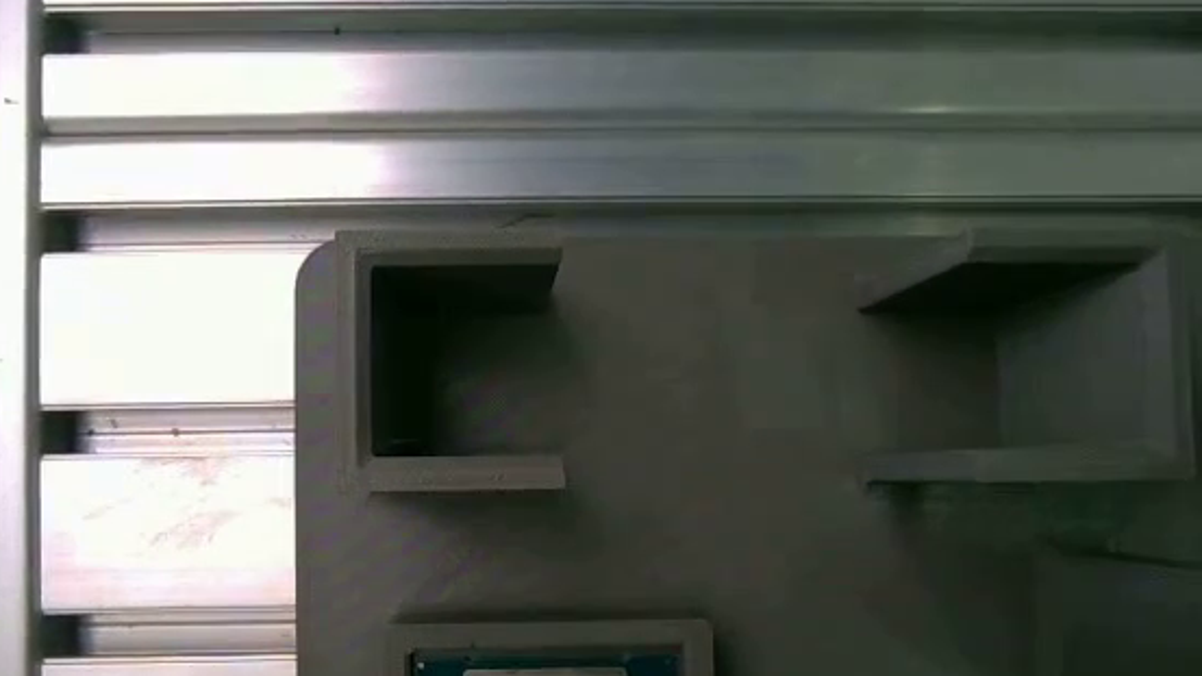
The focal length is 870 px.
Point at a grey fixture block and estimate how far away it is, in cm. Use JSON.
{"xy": [1059, 329], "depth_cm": 14.7}
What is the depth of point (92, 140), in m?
0.17
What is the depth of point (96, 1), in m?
0.17
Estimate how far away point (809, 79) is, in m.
0.17
